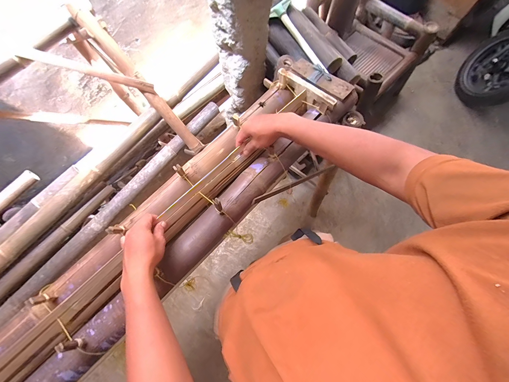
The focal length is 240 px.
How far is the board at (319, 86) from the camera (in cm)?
65.7
